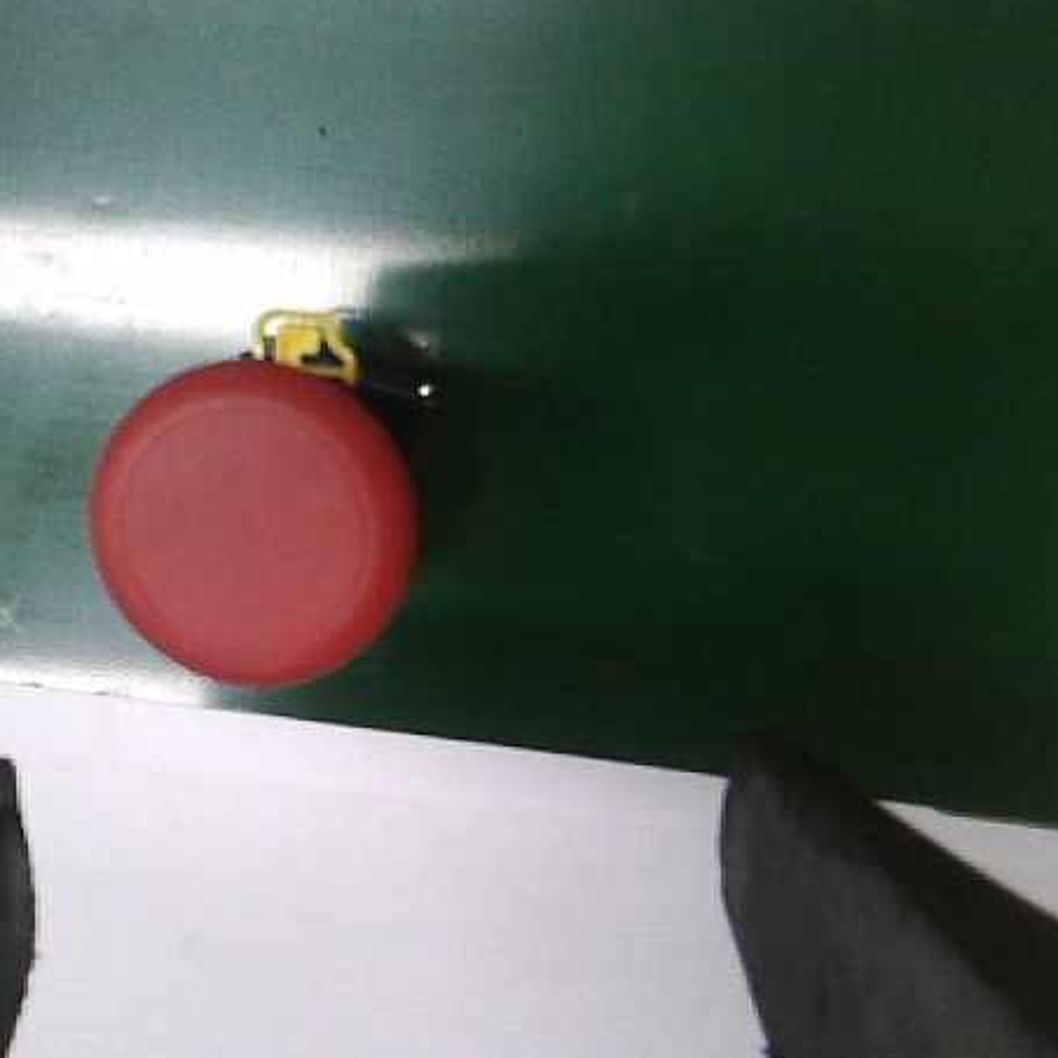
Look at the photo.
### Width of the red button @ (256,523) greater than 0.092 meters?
no

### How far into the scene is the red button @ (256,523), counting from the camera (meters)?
approximately 0.132 meters

